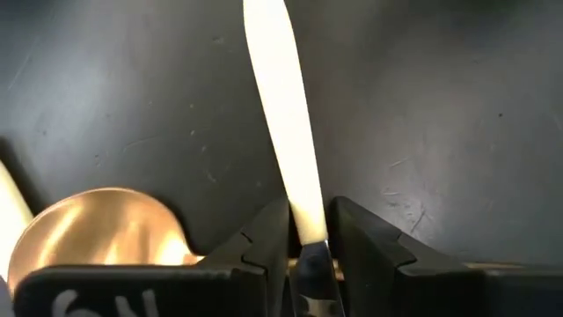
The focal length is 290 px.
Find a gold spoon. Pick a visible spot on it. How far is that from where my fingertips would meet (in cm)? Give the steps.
Where the fingertips would meet: at (316, 208), depth ~ 10.9 cm
Gold spoon: at (97, 230), depth ~ 10.5 cm
Ahead = object depth - fingertip depth = 10.5 - 10.9 = -0.4 cm
Right of the fingertips ~ -8.2 cm
Down from the fingertips ~ 0.8 cm
Total distance = sqrt(ahead**2 + right**2 + down**2) = sqrt((-0.4)**2 + (-8.2)**2 + 0.8**2) = 8.2 cm
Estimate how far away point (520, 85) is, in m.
0.110
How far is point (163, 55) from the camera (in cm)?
11.9
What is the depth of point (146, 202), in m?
0.106
